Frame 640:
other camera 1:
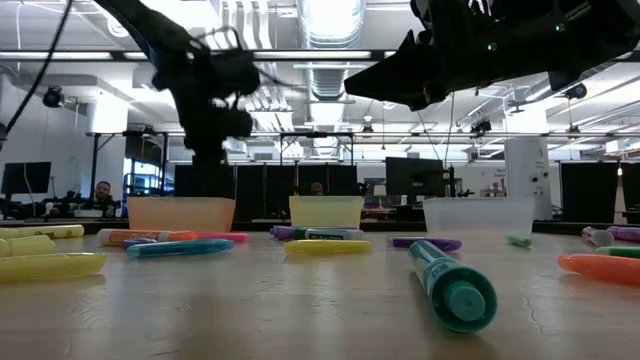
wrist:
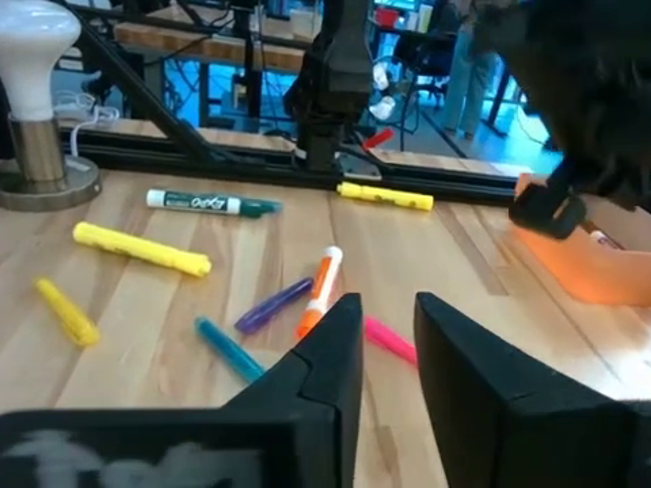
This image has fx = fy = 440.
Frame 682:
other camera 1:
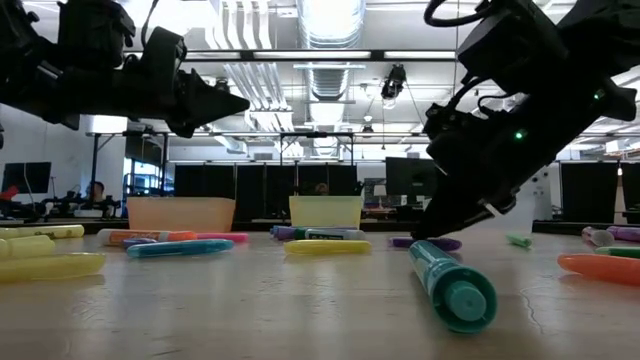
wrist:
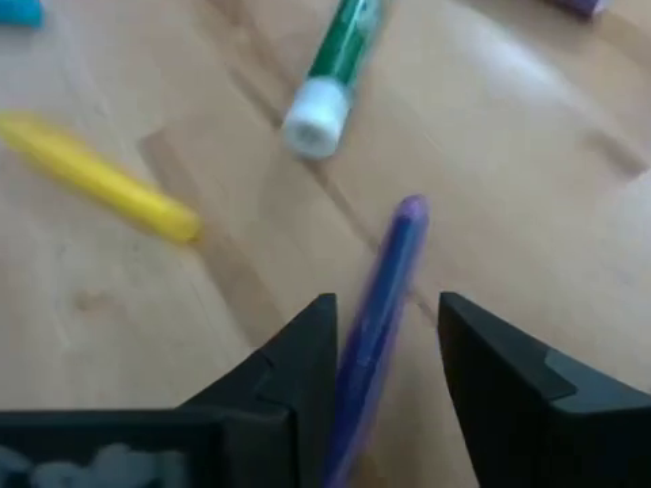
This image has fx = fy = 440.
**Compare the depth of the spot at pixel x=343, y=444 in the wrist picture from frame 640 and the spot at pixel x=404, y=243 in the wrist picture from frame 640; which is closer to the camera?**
the spot at pixel x=343, y=444 in the wrist picture from frame 640

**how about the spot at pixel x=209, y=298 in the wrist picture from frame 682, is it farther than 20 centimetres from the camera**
no

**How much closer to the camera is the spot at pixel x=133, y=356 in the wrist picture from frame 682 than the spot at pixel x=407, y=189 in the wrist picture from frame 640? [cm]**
45.6 centimetres

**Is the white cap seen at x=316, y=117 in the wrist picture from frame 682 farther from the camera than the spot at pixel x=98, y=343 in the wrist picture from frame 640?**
no

